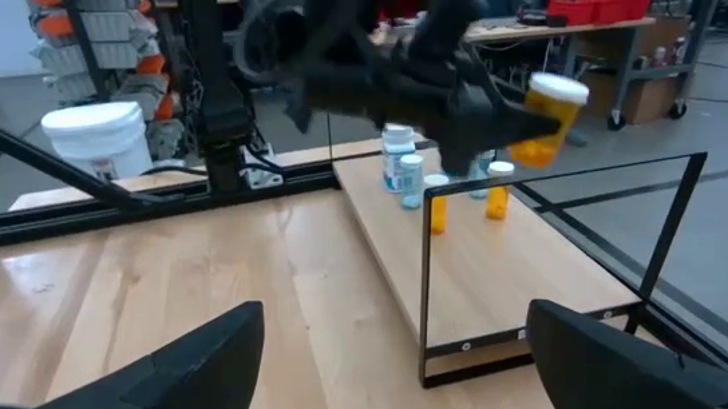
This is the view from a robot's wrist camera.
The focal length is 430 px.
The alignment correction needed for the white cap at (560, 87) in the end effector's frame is six inches to the right and two inches up.
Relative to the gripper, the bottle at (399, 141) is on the right.
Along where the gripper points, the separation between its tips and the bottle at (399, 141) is eighteen inches.
